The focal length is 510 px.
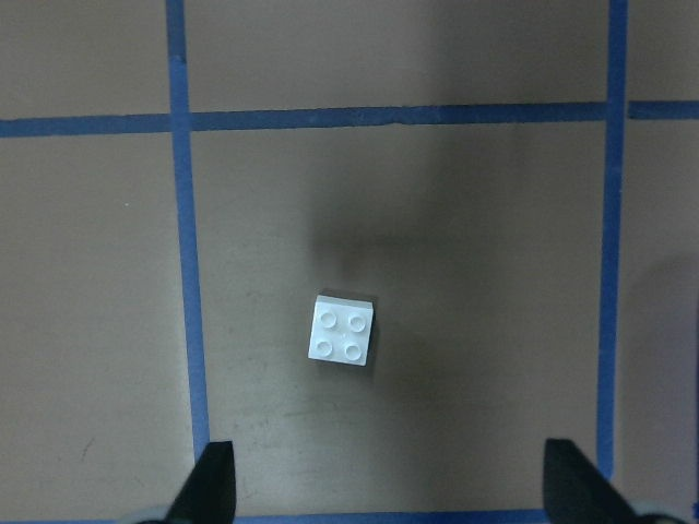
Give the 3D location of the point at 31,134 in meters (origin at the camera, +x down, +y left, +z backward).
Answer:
(-0.070, 0.179, -0.279)

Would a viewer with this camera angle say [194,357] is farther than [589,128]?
Yes

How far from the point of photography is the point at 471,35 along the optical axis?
26.9 centimetres

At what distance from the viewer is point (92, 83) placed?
10.82 inches

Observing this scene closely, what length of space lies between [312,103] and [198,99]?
6.3cm

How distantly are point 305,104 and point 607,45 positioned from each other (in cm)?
16.4

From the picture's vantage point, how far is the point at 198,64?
27.3cm

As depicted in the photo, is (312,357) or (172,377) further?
(172,377)

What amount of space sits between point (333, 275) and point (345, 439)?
100mm

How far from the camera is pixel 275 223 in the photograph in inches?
11.23

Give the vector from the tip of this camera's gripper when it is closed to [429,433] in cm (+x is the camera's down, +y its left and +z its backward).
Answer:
(4.5, -3.3, -14.1)

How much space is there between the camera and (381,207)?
0.28m

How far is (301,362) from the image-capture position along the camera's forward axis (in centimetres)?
29.7

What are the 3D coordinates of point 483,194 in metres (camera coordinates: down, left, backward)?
(-0.037, -0.072, -0.281)

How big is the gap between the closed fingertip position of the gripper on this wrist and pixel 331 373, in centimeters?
14.0

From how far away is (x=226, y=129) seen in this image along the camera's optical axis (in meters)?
0.28

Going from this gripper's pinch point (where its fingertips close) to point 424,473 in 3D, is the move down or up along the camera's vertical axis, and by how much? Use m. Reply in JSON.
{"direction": "down", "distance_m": 0.070}

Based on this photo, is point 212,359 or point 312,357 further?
point 212,359

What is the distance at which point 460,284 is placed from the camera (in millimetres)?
288

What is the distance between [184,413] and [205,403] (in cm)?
1.5

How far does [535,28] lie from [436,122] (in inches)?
2.79

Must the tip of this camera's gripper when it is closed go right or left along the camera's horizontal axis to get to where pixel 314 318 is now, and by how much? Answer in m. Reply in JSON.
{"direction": "left", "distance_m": 0.034}

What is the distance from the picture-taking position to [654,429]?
0.30 meters

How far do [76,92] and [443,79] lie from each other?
200mm

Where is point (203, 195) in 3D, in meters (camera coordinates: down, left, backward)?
(-0.037, 0.084, -0.283)
